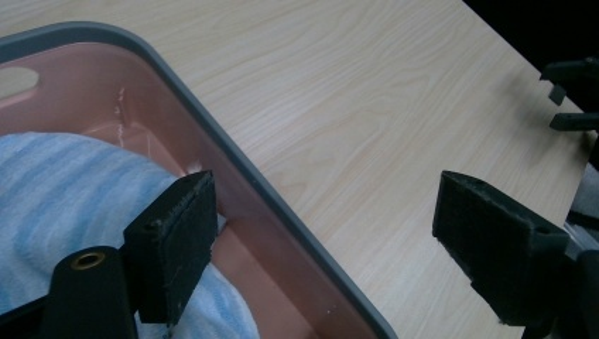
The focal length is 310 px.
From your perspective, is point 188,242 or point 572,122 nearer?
point 188,242

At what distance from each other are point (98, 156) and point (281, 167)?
0.456 feet

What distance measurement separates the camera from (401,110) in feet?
1.16

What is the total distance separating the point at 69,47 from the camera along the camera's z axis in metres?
0.17

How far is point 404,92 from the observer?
0.37 metres

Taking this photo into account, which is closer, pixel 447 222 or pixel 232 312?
pixel 447 222

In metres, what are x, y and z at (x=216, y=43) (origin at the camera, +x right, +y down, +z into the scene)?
(-0.084, -0.128, 0.310)

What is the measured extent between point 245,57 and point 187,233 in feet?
0.90

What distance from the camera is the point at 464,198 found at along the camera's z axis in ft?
0.28

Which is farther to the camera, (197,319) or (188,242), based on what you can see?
(197,319)

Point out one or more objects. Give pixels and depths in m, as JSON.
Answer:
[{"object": "blue striped cloth", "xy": [64, 191], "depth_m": 0.179}]

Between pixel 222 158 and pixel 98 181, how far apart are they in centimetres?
7.8

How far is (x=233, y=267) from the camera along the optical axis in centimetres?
22.6

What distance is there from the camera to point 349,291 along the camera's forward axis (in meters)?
0.16

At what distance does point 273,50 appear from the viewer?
1.081ft

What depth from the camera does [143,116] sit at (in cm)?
23.5

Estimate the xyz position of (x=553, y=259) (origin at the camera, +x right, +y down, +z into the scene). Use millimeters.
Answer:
(53, 19, 63)

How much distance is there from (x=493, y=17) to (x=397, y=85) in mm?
360
